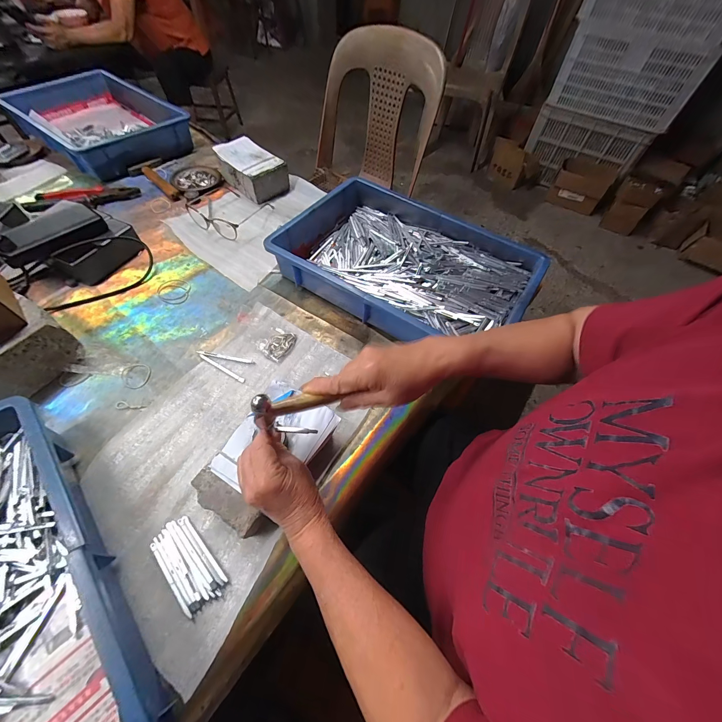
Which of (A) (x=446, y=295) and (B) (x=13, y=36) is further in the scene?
(B) (x=13, y=36)

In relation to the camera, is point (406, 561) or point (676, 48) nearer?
point (406, 561)

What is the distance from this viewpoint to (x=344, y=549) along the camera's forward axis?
302 millimetres

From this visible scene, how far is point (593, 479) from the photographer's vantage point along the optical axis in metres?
0.197

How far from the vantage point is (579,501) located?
0.643ft

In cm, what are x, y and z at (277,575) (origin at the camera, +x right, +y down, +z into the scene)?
(-9.5, 24.2, 34.7)

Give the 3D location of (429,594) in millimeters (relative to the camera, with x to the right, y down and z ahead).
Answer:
(76, 257, 339)

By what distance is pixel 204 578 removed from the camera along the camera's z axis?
0.327m

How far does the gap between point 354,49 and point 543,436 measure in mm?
1040

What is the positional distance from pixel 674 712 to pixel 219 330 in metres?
0.565

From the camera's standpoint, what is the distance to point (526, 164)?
1556 mm

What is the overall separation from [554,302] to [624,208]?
0.513 metres

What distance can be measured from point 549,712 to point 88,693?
38.2cm

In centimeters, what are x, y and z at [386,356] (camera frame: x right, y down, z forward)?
(2.4, -0.5, 29.2)

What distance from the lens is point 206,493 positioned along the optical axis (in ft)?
1.130

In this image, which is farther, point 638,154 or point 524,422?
point 638,154

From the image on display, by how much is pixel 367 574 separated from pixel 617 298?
150.0 cm

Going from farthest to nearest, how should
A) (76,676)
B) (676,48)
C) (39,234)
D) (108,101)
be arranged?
(676,48), (108,101), (39,234), (76,676)

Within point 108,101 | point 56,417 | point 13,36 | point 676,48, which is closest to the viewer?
point 56,417

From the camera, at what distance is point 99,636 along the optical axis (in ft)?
0.817

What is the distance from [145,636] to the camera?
0.303 m

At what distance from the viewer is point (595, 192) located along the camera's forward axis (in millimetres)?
1393

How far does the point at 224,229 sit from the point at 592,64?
1565 millimetres
